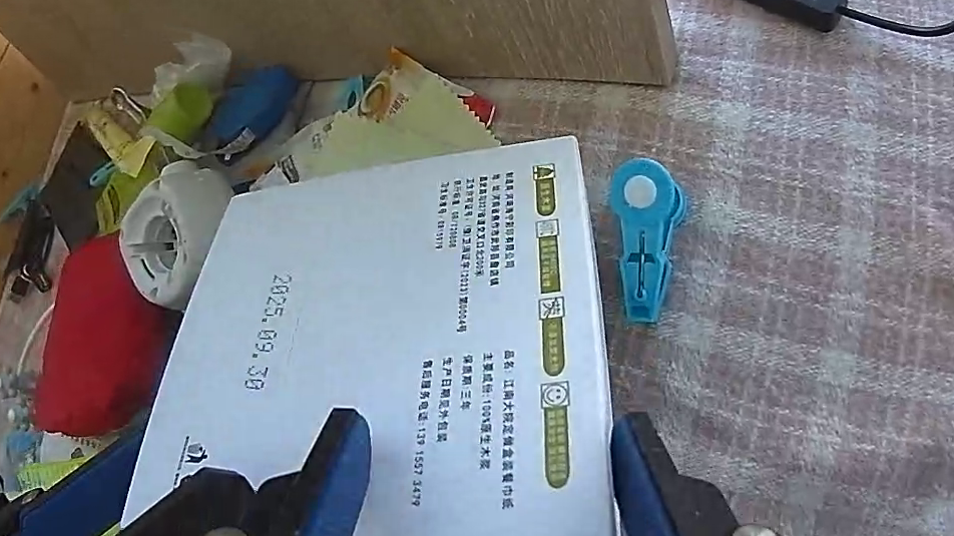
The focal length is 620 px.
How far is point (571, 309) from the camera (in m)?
0.139
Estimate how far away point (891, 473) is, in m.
0.149
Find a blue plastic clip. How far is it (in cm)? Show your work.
Position in the image: (649, 204)
Edges: (643, 158), (663, 305)
Apparent size = √((663 − 643)² + (305 − 158)²) = 148 px
Real size ≈ 4.8 cm
Depth = focal length × real size / apparent size = 620 × 4.8 / 148 = 20.1 cm
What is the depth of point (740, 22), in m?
0.215
